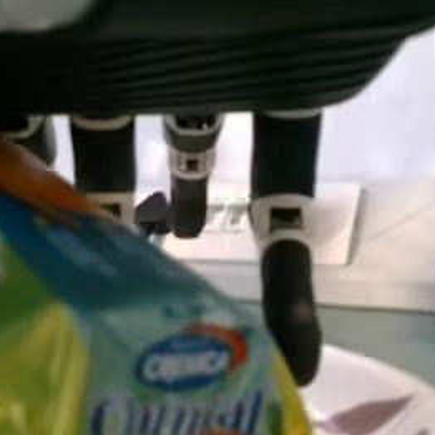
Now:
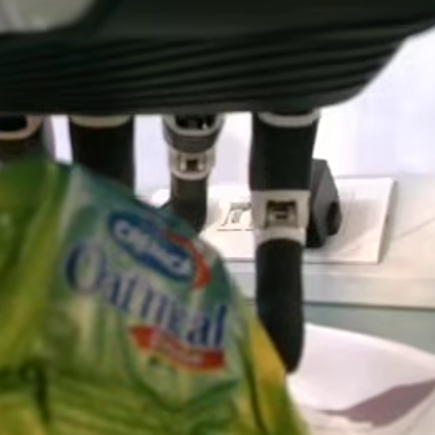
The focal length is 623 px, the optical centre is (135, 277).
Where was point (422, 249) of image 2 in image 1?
[389, 254]
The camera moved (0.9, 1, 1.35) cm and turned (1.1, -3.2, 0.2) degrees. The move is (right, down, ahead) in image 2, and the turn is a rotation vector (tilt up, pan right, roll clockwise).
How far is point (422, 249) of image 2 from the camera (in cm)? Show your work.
Match in image 1: (389, 254)
Lens distortion: too large to triangulate
Estimated depth ≈ 41.5 cm
